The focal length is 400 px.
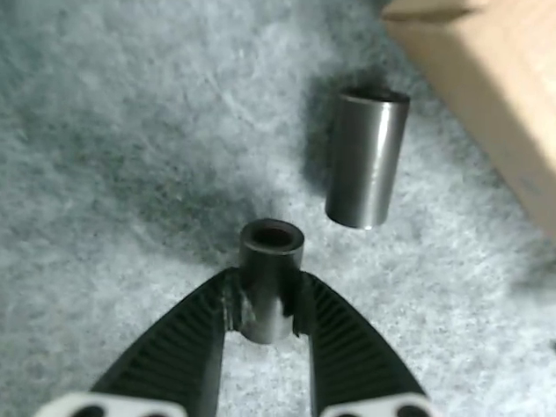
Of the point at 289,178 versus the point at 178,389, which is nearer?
the point at 178,389

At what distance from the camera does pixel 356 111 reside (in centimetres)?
9.4

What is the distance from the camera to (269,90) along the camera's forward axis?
104 millimetres

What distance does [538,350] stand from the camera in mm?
139

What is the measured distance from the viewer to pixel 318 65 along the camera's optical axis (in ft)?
0.33

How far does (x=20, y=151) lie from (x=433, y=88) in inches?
4.53

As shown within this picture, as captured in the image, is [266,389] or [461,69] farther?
[266,389]

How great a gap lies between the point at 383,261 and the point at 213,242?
54mm

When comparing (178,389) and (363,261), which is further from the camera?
(363,261)

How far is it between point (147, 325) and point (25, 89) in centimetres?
8.3

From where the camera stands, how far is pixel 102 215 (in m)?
0.12

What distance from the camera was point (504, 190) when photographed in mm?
114

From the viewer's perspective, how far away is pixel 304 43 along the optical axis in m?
0.10

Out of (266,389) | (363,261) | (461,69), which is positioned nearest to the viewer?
(461,69)

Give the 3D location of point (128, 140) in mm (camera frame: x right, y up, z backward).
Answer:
(-41, 19, -112)

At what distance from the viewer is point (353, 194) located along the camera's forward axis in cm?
10.3

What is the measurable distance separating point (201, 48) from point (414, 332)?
11.4cm

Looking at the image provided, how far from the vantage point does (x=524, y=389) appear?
0.15m

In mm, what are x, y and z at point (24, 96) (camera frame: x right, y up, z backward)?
(-68, 30, -108)

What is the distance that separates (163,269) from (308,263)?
4.7cm

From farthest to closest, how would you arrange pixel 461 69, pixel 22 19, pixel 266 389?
pixel 266 389
pixel 22 19
pixel 461 69

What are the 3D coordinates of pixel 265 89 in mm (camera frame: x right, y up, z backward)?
(-3, 31, -104)

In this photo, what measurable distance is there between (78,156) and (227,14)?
58mm
